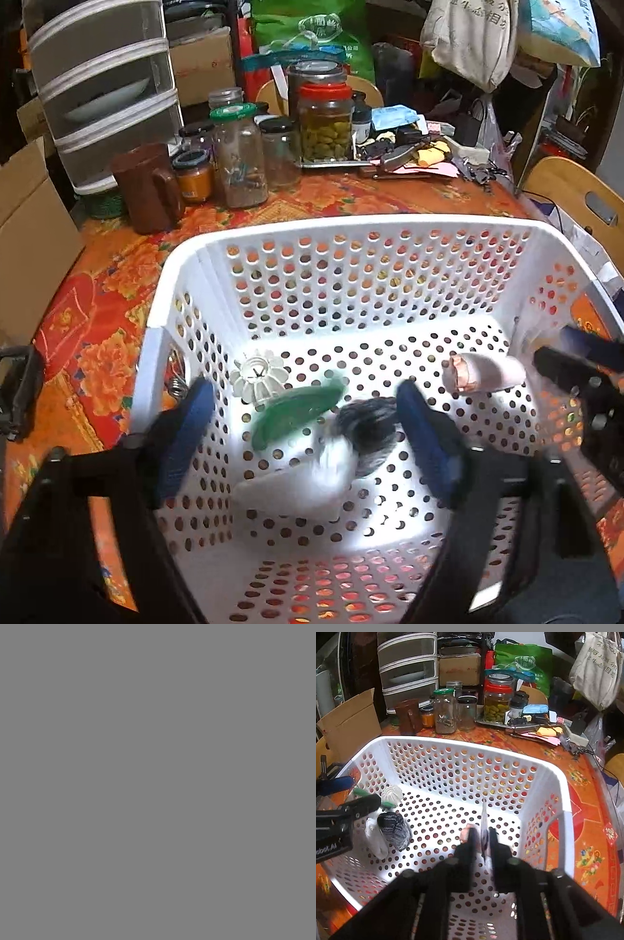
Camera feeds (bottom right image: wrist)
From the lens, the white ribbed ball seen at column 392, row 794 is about 24.8 cm away.
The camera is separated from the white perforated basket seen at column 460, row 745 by 18.7 cm.
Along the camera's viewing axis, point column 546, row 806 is 15.8 cm out.
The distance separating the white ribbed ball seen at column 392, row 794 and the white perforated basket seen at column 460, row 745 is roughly 16.1 cm.
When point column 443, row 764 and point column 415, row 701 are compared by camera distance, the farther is point column 415, row 701.
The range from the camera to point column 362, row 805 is 10.9 cm.
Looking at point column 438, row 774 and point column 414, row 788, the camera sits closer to point column 438, row 774.
